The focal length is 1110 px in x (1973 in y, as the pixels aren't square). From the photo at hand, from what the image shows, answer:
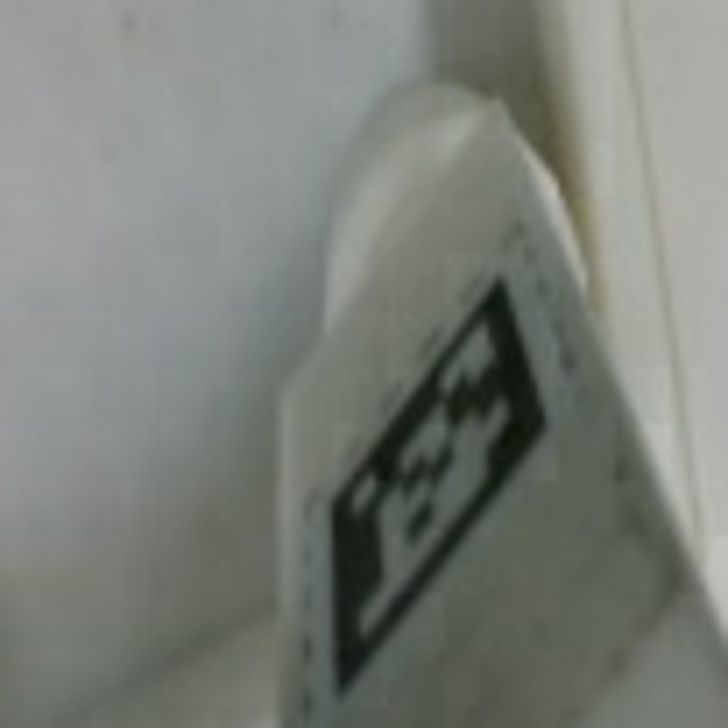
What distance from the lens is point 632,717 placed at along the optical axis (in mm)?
64

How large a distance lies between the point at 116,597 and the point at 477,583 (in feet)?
0.326

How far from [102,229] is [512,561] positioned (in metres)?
0.098

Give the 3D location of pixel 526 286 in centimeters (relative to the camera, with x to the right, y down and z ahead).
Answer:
(1.4, -0.4, 9.7)

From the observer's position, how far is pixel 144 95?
159mm

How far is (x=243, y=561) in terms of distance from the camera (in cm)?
16.7

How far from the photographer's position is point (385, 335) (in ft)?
0.378

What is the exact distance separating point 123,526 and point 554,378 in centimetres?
9.6

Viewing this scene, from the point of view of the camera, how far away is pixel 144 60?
0.159 meters

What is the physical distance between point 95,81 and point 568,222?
0.219ft

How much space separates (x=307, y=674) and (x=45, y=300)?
3.32 inches

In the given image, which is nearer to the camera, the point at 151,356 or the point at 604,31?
the point at 604,31

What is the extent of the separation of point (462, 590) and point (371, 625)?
0.010 meters

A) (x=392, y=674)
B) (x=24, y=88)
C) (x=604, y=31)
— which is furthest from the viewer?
(x=24, y=88)

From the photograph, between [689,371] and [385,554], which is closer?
[385,554]

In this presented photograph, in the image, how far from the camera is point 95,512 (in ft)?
0.545

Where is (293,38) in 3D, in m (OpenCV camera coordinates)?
(-0.010, -0.026, 0.159)

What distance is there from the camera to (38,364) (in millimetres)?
163

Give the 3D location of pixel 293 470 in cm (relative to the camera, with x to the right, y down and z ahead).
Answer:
(-0.7, 0.6, 11.5)

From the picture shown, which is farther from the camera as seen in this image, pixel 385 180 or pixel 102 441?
pixel 102 441

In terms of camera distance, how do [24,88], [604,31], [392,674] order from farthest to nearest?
[24,88] → [604,31] → [392,674]

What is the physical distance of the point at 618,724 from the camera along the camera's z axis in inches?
2.51

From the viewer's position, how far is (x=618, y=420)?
7.6cm
